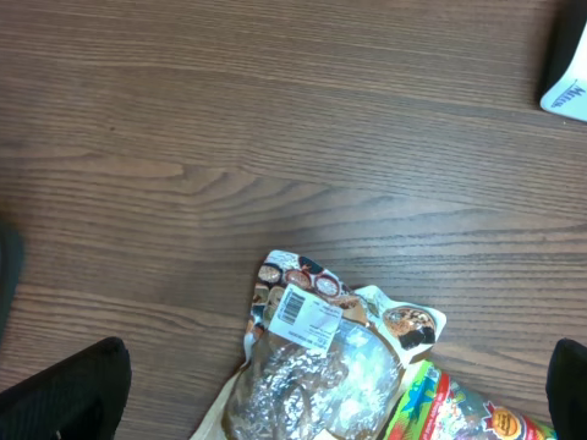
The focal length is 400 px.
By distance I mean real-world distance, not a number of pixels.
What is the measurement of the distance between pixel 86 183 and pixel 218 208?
0.120m

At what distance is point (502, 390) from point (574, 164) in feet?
0.690

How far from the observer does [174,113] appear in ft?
1.210

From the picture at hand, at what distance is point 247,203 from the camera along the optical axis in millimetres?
355

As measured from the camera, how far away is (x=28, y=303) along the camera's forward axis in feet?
1.195

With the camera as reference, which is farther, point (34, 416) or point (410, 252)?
point (410, 252)

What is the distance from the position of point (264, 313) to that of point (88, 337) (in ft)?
0.526

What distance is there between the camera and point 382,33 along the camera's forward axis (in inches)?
14.13

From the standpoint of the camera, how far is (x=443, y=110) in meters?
0.347

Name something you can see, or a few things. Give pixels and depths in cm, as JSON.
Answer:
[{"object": "white barcode sticker", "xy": [308, 314], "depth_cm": 30.7}, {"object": "snack pouch", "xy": [344, 374], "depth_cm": 29.8}]

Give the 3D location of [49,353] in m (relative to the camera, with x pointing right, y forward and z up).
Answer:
(-0.207, 0.358, -0.114)

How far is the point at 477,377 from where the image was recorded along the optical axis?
0.323 m

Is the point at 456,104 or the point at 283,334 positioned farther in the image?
the point at 456,104

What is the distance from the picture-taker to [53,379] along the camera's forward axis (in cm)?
7.6

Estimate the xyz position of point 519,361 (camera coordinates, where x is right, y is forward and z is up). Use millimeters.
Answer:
(194, 321, -122)

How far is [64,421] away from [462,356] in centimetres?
32.1

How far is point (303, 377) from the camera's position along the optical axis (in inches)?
11.83

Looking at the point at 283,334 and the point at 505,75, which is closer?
the point at 283,334
